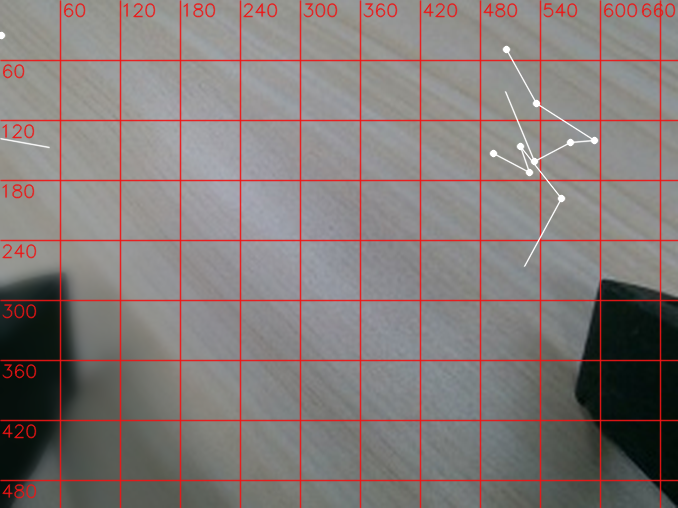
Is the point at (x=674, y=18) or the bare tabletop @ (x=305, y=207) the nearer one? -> the bare tabletop @ (x=305, y=207)
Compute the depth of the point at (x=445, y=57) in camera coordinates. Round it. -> 14 cm
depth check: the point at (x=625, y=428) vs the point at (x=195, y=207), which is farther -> the point at (x=195, y=207)
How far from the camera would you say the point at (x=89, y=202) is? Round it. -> 11 cm
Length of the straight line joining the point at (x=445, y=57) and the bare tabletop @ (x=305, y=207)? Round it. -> 6 cm
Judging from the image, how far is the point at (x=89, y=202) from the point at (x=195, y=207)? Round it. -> 2 cm
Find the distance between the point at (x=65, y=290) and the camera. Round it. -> 8 cm
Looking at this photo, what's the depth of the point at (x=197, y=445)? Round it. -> 9 cm
